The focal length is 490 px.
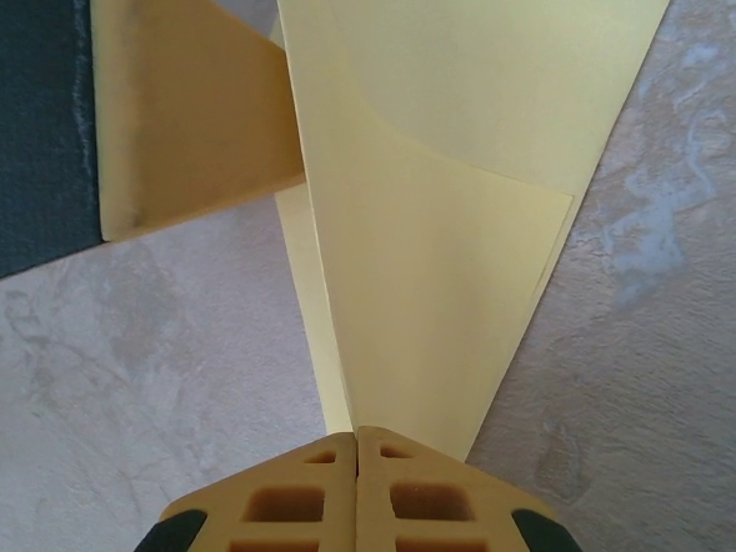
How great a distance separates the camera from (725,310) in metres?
0.081

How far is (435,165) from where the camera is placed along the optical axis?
0.110 m

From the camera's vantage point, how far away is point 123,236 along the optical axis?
6.1cm

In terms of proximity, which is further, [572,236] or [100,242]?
[572,236]

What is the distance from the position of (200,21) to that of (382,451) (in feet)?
0.233

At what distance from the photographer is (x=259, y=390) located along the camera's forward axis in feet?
0.455

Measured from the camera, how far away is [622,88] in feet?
0.295

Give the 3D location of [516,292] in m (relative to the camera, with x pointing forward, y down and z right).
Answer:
(0.100, 0.003, 0.030)

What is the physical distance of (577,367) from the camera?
9.3cm

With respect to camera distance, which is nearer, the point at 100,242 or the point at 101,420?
the point at 100,242

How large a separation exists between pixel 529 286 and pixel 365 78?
65 millimetres

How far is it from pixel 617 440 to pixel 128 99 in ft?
0.309

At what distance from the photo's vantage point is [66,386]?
7.93 inches

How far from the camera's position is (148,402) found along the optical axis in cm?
16.8

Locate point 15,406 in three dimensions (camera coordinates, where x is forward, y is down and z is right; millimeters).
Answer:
(229, 62, -168)

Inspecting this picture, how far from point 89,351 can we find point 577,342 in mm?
181

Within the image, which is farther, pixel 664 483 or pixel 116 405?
pixel 116 405

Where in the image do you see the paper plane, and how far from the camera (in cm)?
(460, 191), 10.7 cm
